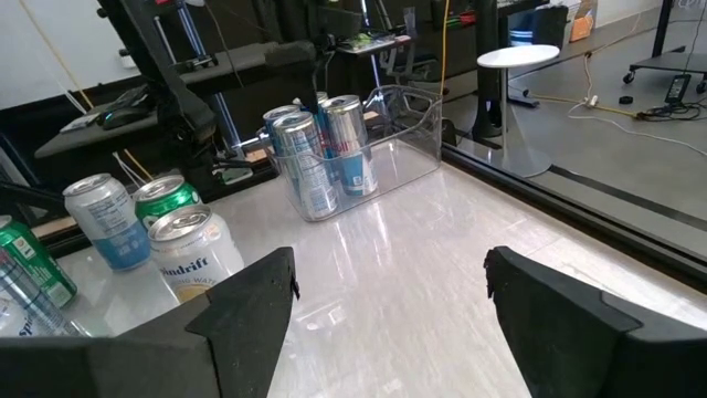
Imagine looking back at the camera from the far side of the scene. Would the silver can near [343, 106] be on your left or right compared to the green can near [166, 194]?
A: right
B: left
B
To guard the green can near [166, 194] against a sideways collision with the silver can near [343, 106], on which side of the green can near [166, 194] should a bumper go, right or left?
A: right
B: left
A
